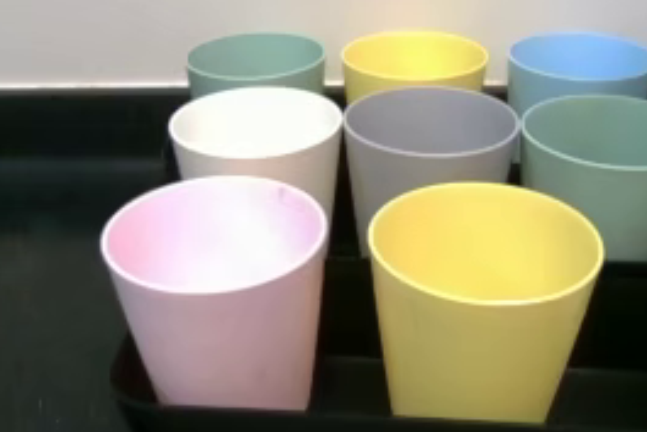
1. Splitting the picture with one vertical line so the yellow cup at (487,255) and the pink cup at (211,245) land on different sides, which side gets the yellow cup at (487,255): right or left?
Right.
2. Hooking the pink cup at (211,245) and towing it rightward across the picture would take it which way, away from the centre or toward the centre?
Toward the centre.
